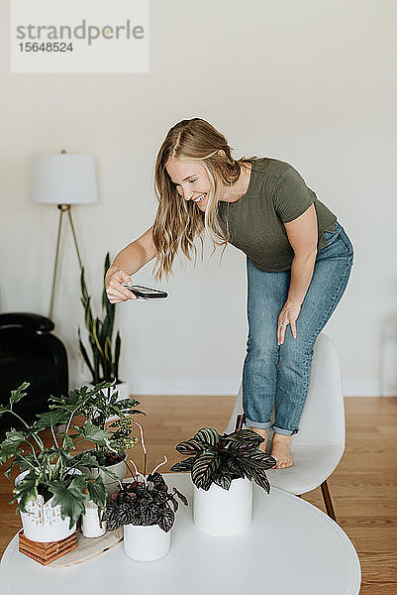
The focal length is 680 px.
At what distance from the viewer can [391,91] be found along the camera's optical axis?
3793 mm

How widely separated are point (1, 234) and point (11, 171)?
376 mm

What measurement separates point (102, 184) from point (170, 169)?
6.81 feet

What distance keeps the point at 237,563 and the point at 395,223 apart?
2904mm

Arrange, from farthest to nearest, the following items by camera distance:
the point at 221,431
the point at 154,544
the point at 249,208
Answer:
the point at 221,431, the point at 249,208, the point at 154,544

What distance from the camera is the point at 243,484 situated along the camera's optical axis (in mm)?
1502

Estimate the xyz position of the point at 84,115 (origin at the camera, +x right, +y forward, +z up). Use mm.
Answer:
(-649, 3855, 1035)

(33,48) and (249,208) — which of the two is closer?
(249,208)

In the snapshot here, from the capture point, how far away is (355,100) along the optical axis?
3.80m

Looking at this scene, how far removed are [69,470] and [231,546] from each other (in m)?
0.39

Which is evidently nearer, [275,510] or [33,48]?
[275,510]

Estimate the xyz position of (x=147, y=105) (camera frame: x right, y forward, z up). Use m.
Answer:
(-0.29, 3.84, 1.09)

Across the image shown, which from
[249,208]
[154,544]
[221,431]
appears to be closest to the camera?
[154,544]

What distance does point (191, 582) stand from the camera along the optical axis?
4.40ft

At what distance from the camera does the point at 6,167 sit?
154 inches

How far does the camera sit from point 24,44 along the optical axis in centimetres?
378

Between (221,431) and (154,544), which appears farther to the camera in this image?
(221,431)

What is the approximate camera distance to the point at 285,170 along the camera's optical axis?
6.73 ft

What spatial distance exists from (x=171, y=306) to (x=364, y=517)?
185cm

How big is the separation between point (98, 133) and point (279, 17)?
3.92ft

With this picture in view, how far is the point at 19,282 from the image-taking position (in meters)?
4.03

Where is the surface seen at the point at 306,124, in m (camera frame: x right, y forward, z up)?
(0.61, 3.83, 0.98)

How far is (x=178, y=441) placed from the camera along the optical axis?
330 centimetres
